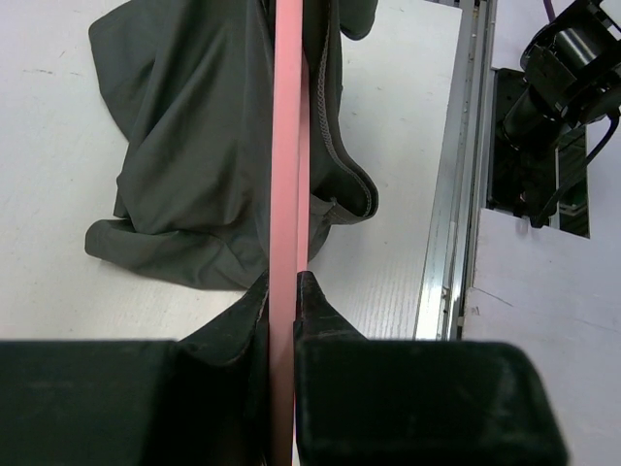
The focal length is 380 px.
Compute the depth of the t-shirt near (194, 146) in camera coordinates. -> 35 centimeters.
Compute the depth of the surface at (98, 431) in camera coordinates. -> 3 centimeters.
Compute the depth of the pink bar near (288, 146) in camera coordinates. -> 10 centimeters.
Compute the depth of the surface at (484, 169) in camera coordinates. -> 42 centimeters.
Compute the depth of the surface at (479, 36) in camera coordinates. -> 51 centimeters.
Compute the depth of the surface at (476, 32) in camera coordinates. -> 52 centimeters.
